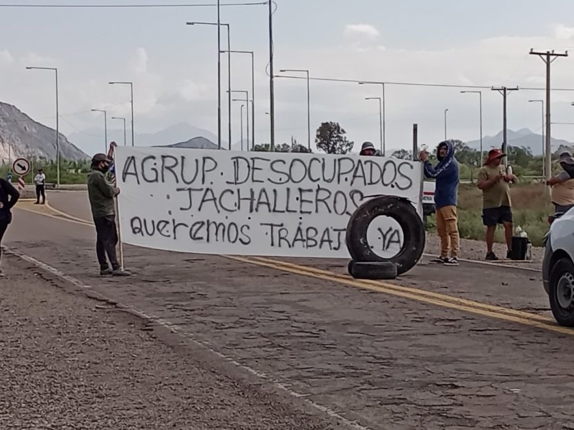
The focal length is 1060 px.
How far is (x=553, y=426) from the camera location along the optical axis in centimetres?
646

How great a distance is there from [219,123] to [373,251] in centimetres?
3528

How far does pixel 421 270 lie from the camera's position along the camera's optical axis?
15893mm

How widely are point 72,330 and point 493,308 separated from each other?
4.53 metres

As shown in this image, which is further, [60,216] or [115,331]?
[60,216]

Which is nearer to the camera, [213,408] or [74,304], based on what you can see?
[213,408]

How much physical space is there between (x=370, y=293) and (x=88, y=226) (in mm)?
16398

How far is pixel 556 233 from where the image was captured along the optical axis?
10.4 metres

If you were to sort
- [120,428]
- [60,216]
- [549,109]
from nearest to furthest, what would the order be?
[120,428] → [60,216] → [549,109]

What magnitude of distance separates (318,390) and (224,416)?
38.7 inches

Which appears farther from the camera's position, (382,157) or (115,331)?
(382,157)

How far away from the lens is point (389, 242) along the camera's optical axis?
1586 cm

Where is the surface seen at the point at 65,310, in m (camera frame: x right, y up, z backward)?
(-2.47, -1.07, -11.82)

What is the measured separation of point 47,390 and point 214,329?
9.43ft

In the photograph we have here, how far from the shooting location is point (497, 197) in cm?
1727

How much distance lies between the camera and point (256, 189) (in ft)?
55.0

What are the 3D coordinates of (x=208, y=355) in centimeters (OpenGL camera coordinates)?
(-66, -119, -897)

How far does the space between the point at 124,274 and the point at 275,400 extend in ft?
27.8

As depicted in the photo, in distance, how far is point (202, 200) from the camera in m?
16.5

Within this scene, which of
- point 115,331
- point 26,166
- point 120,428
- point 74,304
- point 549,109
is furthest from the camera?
point 549,109

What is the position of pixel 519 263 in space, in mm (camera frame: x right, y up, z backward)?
(3766, -780, -17192)

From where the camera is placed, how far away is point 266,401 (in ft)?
23.8

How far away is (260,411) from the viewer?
22.9ft
